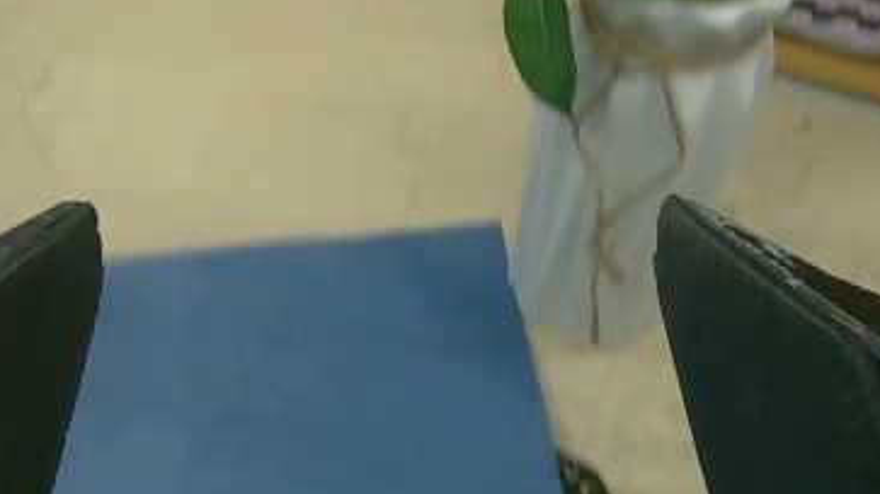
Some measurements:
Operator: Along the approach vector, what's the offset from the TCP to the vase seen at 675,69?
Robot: 0.12 m
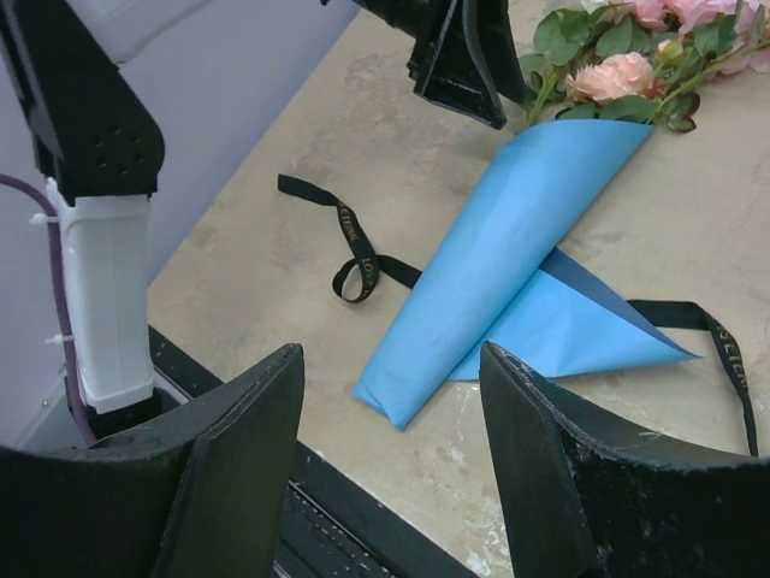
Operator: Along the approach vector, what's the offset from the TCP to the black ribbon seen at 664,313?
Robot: 0.17 m
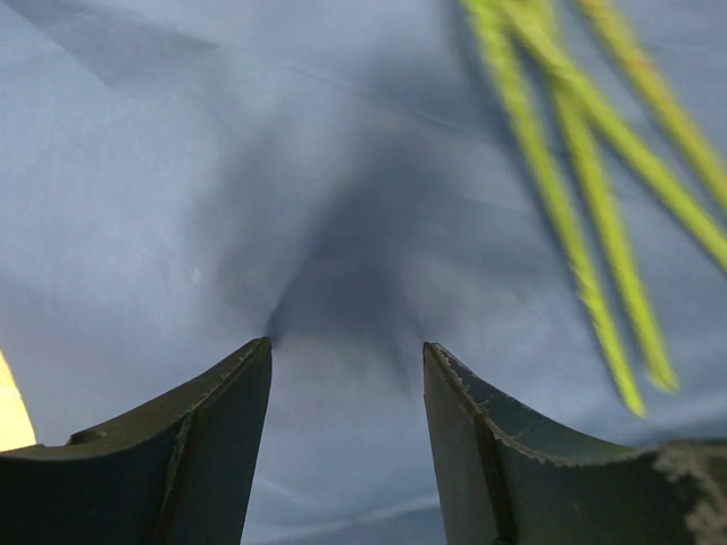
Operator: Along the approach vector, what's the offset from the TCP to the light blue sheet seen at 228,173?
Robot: 0.04 m
